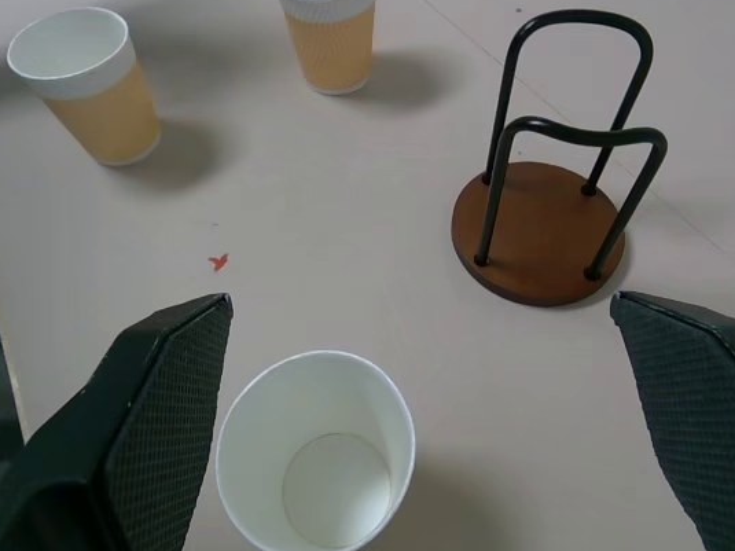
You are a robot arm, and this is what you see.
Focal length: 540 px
Estimate the distance from the camera to the spot at pixel (476, 182). Measure in cm. Roughly is fine. 35 cm
Please verify whether the lens is less than 4 cm from the spot at pixel (720, 542). no
Which is closer to the camera if you compare the spot at pixel (511, 465) and the spot at pixel (323, 252)? the spot at pixel (511, 465)
how far away is the spot at pixel (48, 377) from the camera in this shot
Measure in cm. Roughly is fine. 30 cm
